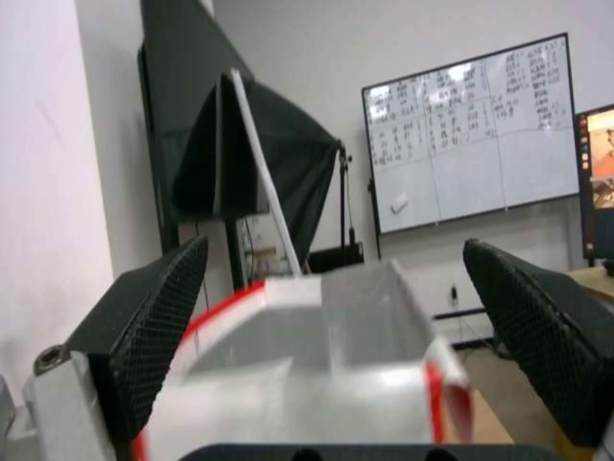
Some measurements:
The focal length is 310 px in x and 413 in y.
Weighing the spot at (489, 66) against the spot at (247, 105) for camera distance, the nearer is the spot at (247, 105).
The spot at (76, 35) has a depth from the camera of 0.8 m.
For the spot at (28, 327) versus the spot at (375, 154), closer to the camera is the spot at (28, 327).
